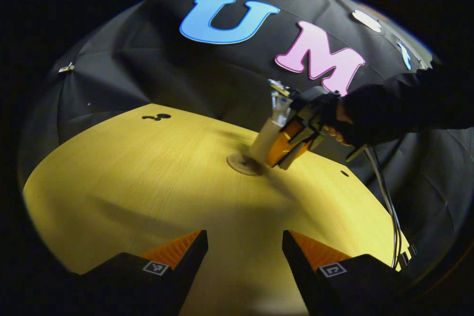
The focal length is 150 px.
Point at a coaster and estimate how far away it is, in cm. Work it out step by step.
Pixel: (242, 163)
Endpoints: (227, 158), (261, 170)
Size in pixels = sqrt((261 - 227)**2 + (170 - 158)**2) = 36 px
Actual size ~ 8.8 cm
Depth = focal length * actual size / size in pixels = 150 * 8.8 / 36 = 36.7 cm
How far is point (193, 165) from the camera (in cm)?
29.6
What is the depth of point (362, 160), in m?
0.749
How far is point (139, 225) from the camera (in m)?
0.142
